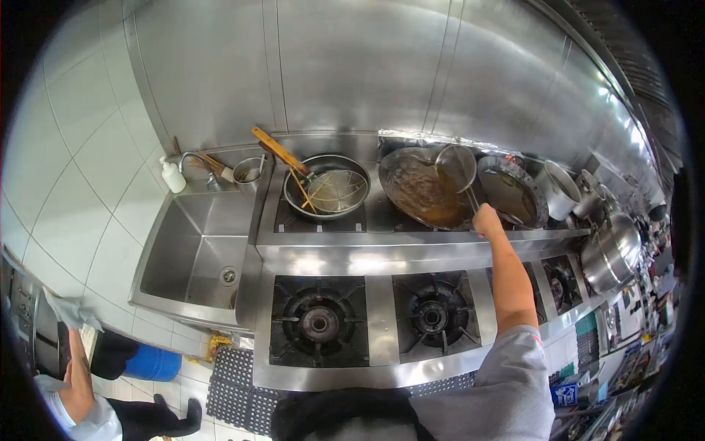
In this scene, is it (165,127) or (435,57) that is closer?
(435,57)

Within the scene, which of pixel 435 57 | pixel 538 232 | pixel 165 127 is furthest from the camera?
pixel 538 232

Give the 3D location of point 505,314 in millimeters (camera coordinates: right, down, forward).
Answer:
(295, 163, 314)

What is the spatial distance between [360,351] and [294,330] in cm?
22.2

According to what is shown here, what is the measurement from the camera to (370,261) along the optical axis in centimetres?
78.8

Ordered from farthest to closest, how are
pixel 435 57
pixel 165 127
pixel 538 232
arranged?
1. pixel 538 232
2. pixel 165 127
3. pixel 435 57

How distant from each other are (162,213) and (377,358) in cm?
106.6

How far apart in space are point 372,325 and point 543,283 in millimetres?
807

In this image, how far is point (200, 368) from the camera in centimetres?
100.0

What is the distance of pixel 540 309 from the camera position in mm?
616

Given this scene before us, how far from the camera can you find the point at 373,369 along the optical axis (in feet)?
1.821

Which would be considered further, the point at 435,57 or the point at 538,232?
the point at 538,232

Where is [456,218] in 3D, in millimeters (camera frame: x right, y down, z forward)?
(368, -24, 684)

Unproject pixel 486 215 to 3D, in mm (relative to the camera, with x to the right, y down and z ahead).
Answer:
(357, -25, 494)

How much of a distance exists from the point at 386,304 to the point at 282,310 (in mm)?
328

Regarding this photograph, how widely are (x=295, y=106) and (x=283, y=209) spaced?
0.419m

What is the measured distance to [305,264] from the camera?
30.33 inches

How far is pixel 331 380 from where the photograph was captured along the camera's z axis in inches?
21.02

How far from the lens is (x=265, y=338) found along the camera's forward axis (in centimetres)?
59.8

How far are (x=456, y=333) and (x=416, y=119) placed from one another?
2.587ft

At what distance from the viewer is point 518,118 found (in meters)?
0.717

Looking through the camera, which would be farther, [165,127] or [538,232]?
[538,232]

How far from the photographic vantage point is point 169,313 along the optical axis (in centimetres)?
80.2
